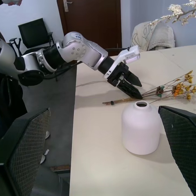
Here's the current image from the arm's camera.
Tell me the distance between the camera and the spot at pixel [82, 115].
0.429 m.
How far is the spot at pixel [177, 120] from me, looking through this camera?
0.083 m.
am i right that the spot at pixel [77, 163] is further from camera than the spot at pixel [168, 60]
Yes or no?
No.
